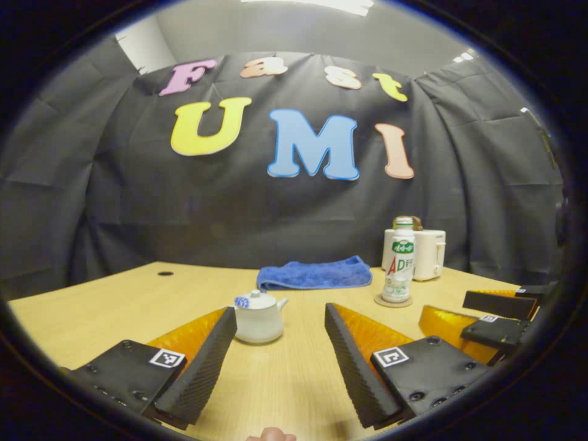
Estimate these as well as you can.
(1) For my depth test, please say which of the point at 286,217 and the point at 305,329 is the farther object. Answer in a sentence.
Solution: Checking the point at 286,217 against the point at 305,329, the farther from the camera turns out to be the point at 286,217.
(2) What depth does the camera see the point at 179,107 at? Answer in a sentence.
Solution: The point at 179,107 sits 677 millimetres from the camera.
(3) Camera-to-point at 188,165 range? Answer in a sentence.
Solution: The point at 188,165 lies at roughly 675 millimetres from the camera.
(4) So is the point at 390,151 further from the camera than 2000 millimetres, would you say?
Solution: No
